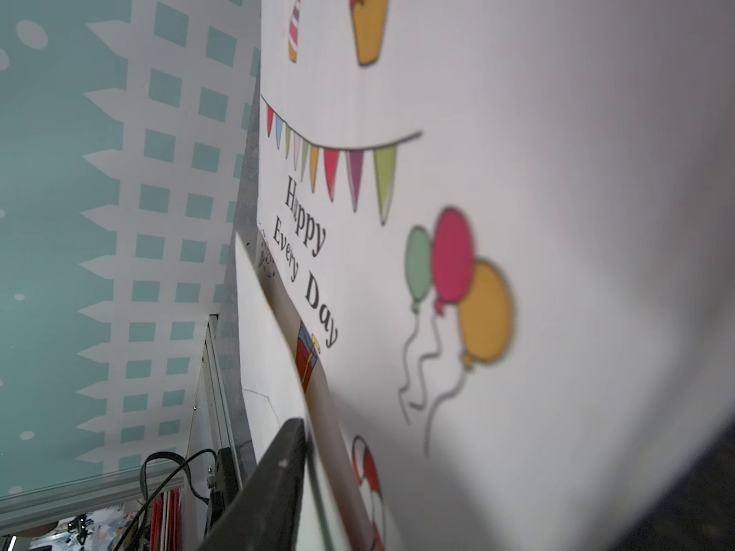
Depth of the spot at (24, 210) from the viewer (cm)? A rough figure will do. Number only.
32
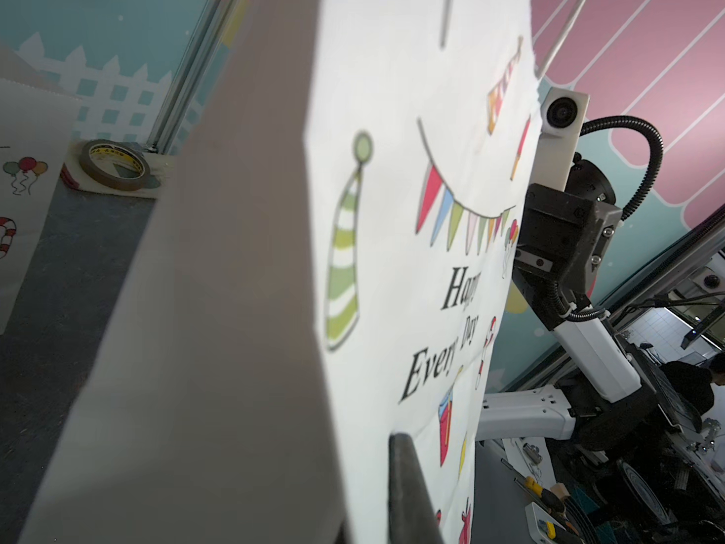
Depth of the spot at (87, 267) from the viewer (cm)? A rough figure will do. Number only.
48
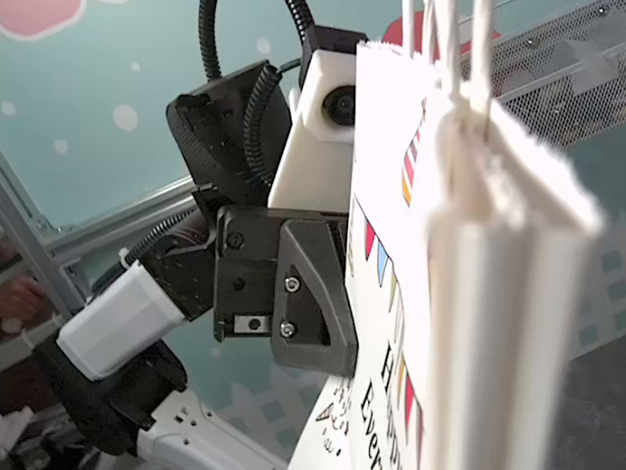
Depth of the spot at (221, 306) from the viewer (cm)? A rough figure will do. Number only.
31
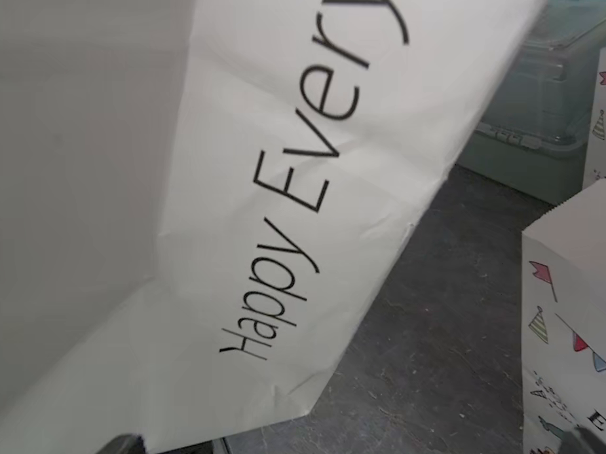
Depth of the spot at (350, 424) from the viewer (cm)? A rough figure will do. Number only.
49
